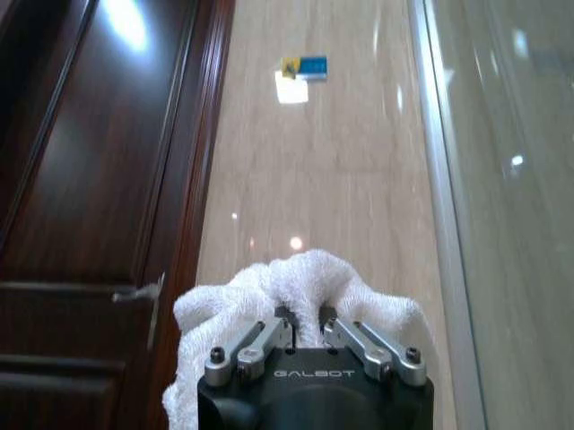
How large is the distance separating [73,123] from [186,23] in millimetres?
460

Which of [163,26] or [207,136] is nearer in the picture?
[207,136]

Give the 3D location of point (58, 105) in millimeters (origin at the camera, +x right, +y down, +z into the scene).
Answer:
(-779, -283, 956)

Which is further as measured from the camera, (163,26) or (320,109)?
(163,26)

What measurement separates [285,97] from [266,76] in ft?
0.301

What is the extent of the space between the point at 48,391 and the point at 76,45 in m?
0.879

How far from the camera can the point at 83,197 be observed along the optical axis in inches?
33.44

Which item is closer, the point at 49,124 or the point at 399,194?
the point at 399,194

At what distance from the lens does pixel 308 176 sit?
2.514 ft

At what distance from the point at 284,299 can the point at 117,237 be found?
779mm

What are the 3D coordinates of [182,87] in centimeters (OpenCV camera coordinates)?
(-36.2, -32.7, 95.8)

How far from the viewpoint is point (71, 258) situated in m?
0.791

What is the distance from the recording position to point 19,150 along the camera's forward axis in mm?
913

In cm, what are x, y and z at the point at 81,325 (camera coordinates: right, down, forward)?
(-53.5, 20.6, 72.6)

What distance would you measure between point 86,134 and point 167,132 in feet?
0.890

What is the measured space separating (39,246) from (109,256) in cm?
21.9

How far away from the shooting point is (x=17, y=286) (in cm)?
77.1

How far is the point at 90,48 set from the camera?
3.380ft

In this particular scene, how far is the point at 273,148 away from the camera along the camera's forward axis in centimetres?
80.7

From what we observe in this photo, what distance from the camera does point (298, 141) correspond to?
807mm

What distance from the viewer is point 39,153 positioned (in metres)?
0.902
